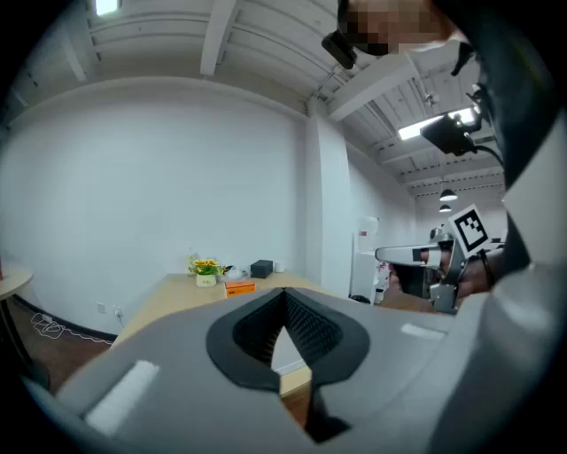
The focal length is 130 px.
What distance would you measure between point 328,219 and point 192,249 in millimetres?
1264

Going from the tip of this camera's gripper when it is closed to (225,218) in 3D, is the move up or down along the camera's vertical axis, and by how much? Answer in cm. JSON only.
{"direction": "up", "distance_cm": 10.2}

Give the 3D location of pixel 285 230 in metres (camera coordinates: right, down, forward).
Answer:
(0.016, 0.068, 1.357)

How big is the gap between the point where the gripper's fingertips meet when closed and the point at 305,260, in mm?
1433

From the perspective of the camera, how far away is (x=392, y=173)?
2.90 m

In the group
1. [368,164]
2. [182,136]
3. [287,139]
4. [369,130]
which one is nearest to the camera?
[182,136]

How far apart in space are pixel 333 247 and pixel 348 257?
330mm

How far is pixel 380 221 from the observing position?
2.39 meters

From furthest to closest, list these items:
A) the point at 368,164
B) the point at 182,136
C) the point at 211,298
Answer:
1. the point at 368,164
2. the point at 182,136
3. the point at 211,298

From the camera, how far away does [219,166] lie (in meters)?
1.02

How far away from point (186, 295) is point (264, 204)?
94.6 centimetres

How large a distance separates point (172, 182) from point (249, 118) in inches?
37.68

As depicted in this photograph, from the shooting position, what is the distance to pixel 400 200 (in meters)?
3.10

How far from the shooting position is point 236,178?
1102mm

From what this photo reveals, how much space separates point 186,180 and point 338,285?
1858 millimetres

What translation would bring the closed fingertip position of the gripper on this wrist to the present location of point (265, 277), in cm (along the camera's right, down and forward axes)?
(-14.4, 33.5, 80.9)

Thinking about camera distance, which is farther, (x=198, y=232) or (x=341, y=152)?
(x=341, y=152)

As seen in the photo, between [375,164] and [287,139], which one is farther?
[375,164]

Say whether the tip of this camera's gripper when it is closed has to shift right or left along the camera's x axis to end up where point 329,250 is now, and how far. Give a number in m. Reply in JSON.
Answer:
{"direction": "right", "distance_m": 0.462}

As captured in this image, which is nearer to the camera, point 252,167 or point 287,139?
point 252,167

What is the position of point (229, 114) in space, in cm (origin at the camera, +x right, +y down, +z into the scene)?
(-53.2, -105.8, 101.6)

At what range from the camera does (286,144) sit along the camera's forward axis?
1361mm

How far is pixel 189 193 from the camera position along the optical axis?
0.91 meters

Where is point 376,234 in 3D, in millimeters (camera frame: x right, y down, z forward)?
(1217, 135, 1559)

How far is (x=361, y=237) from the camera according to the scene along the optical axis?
1608 millimetres

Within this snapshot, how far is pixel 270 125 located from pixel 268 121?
59 mm

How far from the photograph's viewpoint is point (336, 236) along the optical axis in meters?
1.39
